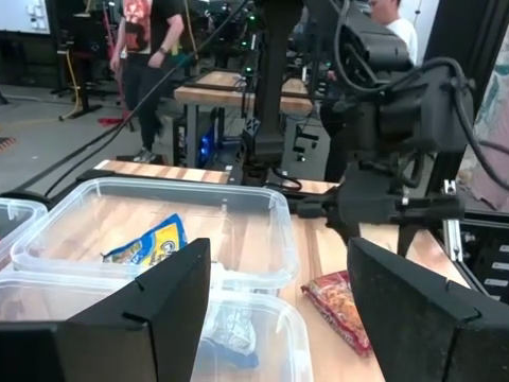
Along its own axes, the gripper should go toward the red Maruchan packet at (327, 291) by 11.0 centimetres to the right and 26.1 centimetres down.
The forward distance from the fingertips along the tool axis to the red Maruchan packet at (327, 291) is 34.1 centimetres.
